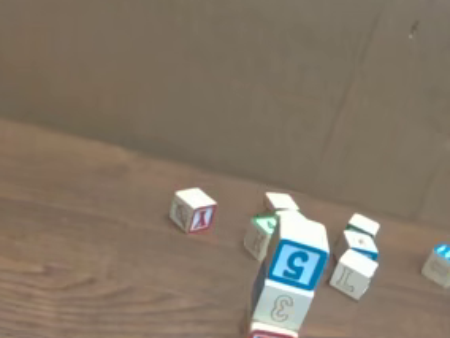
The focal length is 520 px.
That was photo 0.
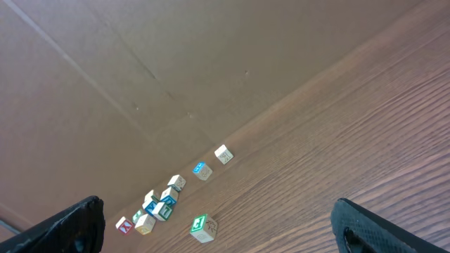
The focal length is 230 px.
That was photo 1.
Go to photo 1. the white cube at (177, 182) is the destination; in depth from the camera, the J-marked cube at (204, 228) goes farther
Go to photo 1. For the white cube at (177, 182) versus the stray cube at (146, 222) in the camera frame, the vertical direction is up.
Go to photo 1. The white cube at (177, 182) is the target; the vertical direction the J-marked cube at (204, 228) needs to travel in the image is up.
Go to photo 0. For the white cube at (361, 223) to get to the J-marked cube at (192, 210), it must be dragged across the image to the left.
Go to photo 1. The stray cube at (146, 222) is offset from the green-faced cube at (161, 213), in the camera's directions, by 1.6 in to the left, 1.0 in down and 0.3 in forward.
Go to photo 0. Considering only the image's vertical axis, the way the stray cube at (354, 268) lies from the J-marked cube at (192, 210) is down.
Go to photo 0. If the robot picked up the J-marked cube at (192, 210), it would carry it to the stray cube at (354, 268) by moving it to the right in the frame.
